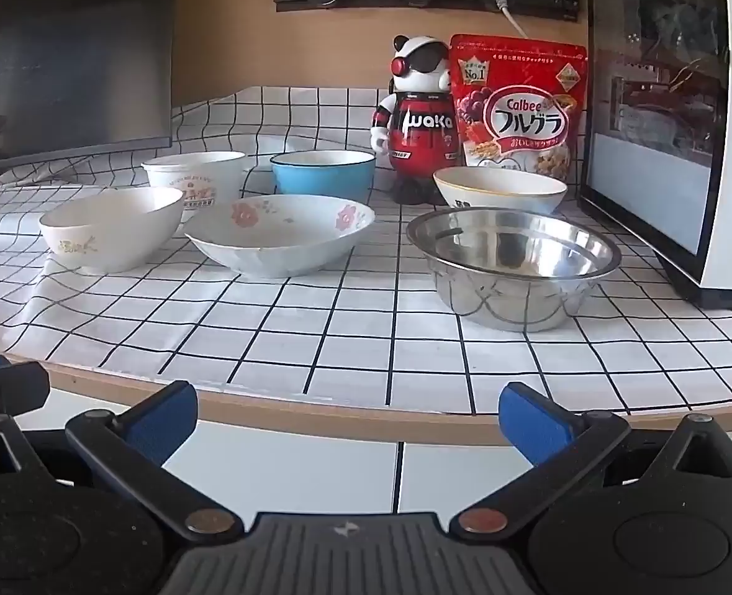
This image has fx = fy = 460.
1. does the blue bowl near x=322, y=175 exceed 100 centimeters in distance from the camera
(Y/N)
N
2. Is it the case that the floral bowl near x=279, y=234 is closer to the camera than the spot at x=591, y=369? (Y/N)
N
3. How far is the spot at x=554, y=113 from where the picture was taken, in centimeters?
59.9 centimeters from the camera.
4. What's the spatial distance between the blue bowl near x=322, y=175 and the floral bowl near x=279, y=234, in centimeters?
Approximately 9.6 centimeters.
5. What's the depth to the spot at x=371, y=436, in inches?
That's 10.0 inches.
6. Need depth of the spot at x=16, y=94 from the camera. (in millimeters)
I'd say 632 millimeters.
